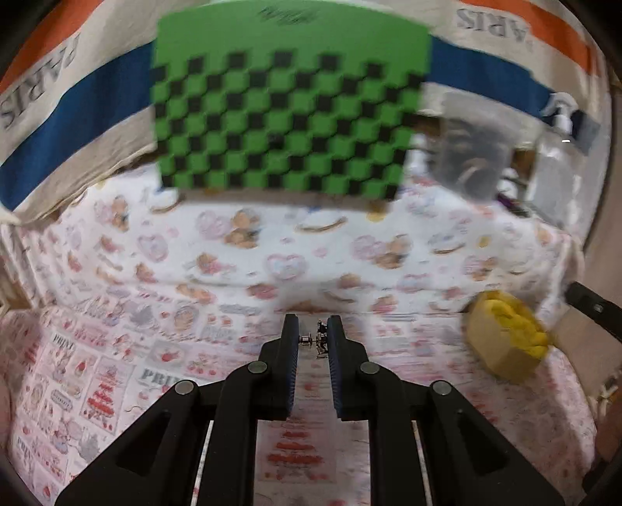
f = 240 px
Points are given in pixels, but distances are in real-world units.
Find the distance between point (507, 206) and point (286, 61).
It's about 0.273m.

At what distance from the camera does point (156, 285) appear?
It's roughly 0.226m from the lens.

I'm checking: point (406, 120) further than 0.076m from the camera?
Yes

